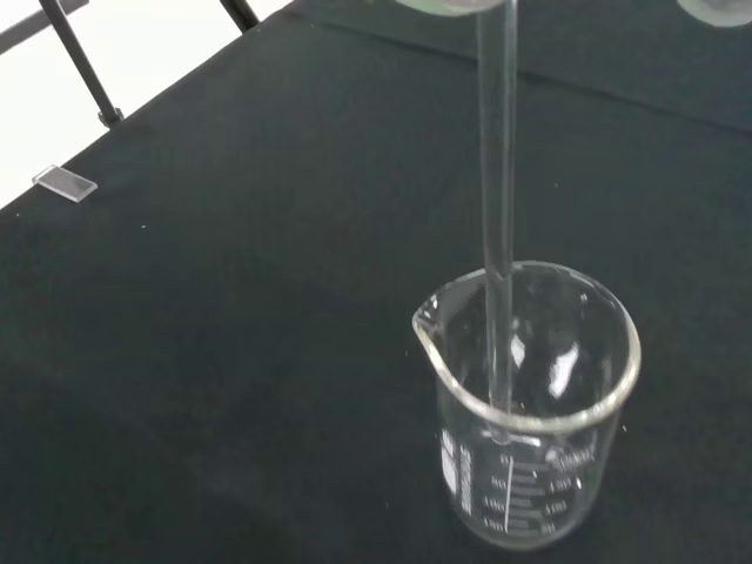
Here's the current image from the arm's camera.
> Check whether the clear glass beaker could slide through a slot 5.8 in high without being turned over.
Yep
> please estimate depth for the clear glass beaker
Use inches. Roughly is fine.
9
